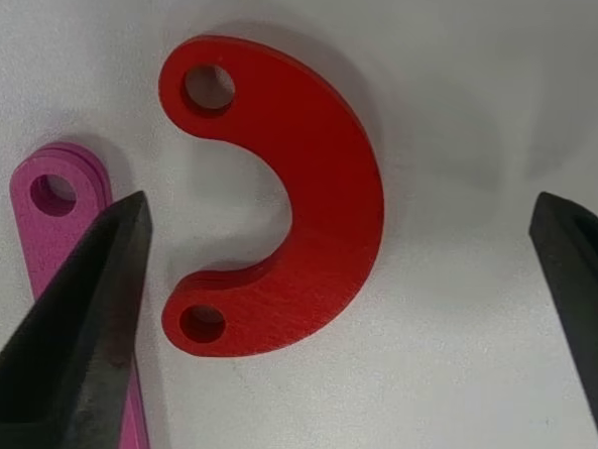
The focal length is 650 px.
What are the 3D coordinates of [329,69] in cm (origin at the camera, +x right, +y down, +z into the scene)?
(0.6, -2.9, 12.2)

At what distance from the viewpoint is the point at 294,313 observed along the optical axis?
139 mm

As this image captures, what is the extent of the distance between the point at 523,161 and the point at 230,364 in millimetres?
80

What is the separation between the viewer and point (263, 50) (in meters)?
0.116

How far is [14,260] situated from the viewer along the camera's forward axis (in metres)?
0.143

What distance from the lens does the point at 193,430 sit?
6.43 inches

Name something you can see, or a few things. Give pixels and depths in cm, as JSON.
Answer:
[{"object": "pink strip", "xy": [45, 241], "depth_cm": 13.4}]

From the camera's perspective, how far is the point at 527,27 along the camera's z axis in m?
0.118

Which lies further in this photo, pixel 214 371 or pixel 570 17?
pixel 214 371

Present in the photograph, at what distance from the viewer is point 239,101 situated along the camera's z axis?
0.393 ft

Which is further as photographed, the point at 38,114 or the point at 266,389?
the point at 266,389

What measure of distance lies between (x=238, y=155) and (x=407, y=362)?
63mm

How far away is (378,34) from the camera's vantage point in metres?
0.119

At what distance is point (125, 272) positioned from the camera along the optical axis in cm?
10.4

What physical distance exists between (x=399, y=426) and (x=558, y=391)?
3.9 centimetres

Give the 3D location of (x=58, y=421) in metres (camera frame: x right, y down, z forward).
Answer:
(-0.028, 0.023, 0.074)

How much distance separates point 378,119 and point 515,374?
71 millimetres
